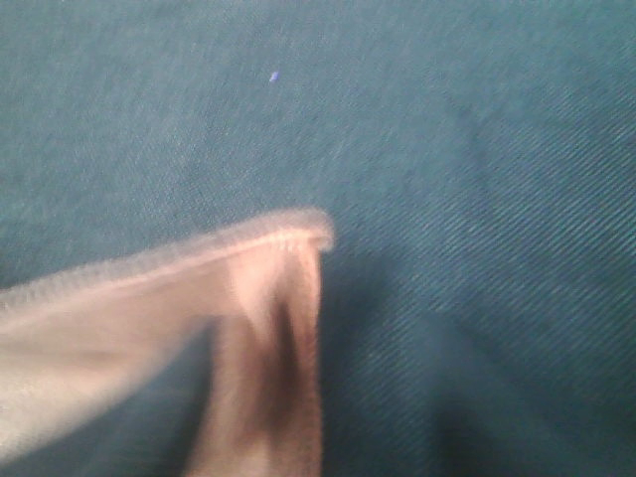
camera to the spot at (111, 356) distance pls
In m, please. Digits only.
0.175
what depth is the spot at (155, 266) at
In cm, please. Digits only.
18.7
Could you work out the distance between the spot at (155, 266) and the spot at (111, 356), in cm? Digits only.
3.4
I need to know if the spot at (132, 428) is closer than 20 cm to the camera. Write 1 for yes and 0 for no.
1
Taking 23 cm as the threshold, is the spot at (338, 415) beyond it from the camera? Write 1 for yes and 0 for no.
0
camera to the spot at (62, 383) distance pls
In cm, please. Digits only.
17.4
